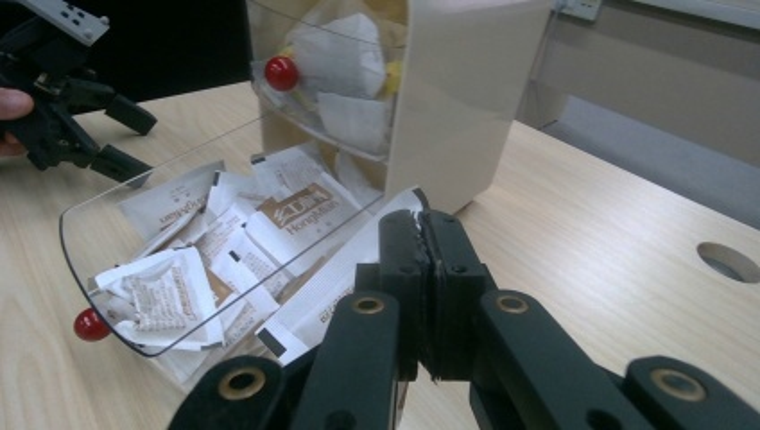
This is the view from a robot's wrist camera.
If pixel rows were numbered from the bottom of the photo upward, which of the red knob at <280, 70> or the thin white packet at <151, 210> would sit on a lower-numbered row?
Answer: the thin white packet
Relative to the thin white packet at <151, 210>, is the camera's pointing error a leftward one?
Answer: no
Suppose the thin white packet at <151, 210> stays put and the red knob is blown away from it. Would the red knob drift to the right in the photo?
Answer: yes
